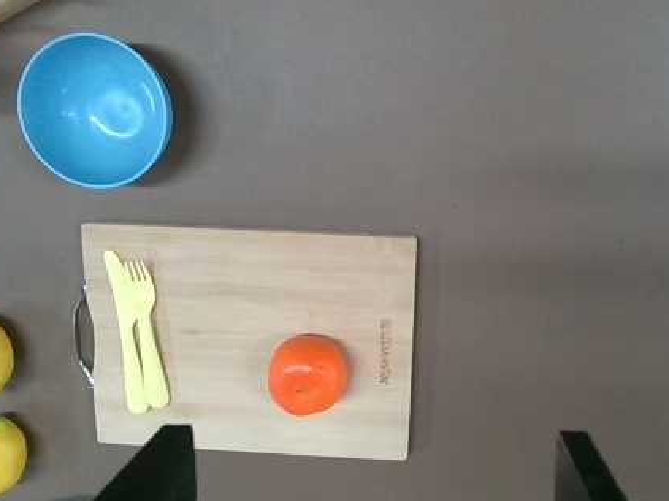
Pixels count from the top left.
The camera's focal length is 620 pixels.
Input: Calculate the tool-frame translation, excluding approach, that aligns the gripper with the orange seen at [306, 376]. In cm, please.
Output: 9.1 to the left / 10.6 down
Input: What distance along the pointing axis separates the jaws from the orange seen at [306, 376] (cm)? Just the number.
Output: 39.5
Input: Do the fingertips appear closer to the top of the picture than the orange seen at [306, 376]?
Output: no
